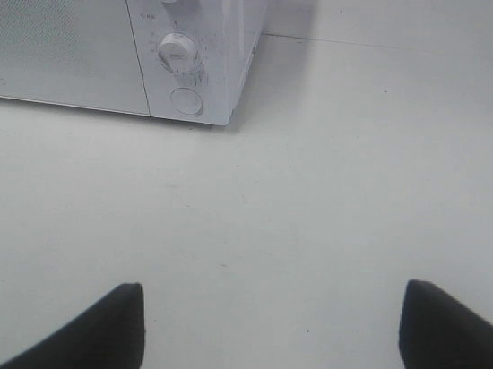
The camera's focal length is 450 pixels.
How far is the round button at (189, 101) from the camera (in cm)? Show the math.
Physical span ≈ 3.4 cm
Edges: (171, 101), (201, 101)
Apparent span = 201 − 171 = 30 px
Depth = focal length × physical span ÷ apparent span = 450 × 3.4 ÷ 30 = 51.0 cm
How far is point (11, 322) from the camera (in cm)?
37.3
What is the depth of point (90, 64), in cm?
48.6
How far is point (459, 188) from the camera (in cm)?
49.2
